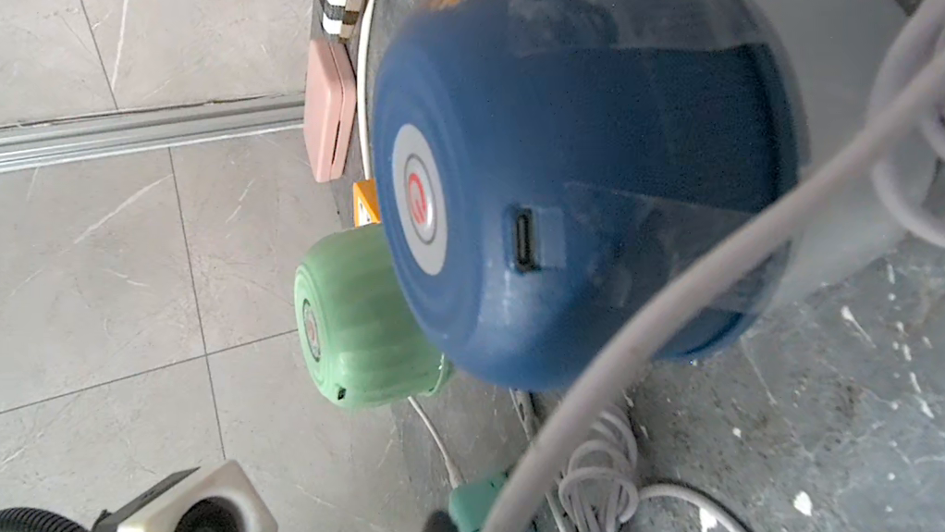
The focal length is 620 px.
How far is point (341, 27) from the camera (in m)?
0.482
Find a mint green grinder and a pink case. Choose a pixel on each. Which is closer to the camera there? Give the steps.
Mint green grinder: at (372, 358), depth ≈ 27.8 cm
Pink case: at (328, 115), depth ≈ 58.3 cm
Comparison: 27.8 < 58.3
Answer: mint green grinder
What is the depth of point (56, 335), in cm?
67.9
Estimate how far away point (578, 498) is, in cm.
27.8
